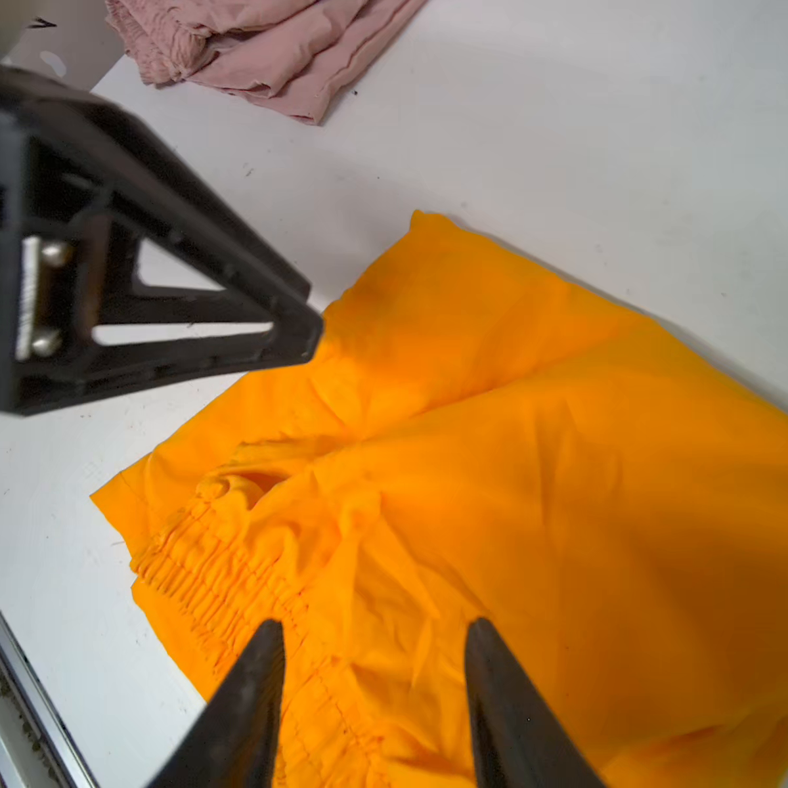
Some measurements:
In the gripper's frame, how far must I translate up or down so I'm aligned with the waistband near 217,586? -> 7.9 centimetres down.
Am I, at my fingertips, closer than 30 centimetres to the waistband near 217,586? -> Yes.
